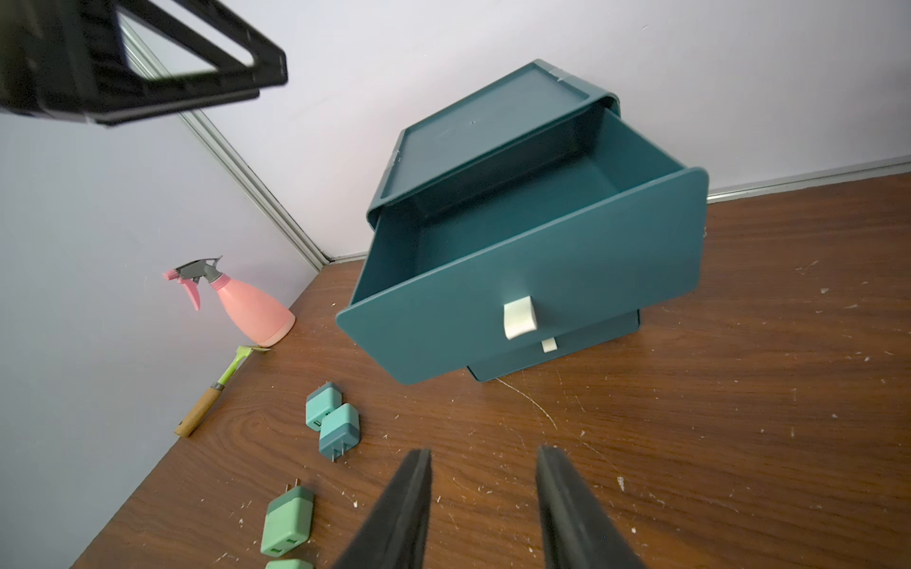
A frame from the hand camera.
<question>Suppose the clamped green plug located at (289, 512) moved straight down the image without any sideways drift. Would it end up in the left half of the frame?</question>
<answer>yes</answer>
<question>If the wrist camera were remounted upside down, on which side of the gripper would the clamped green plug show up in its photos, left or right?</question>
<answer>right</answer>
